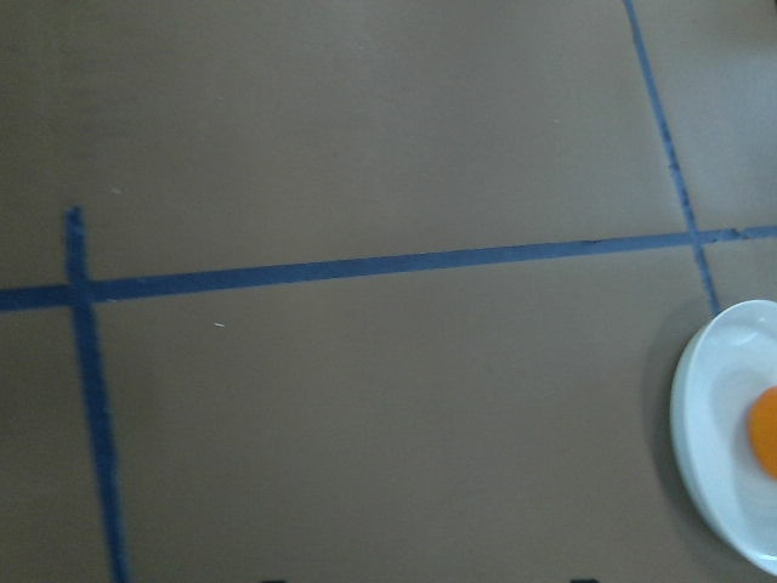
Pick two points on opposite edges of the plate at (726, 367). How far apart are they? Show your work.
Real size ~ 15.0 cm
Edges: (723, 311), (723, 539)
Size in the image = 539 - 311 = 228 px
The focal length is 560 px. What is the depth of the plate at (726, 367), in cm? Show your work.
Distance = focal length * real size / size in the image = 560 * 15.0 / 228 = 36.8 cm
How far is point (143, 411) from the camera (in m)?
0.256
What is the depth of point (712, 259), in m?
0.425
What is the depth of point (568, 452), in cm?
34.1
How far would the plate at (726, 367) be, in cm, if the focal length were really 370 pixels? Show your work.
Distance = focal length * real size / size in the image = 370 * 15.0 / 228 = 24.3 cm
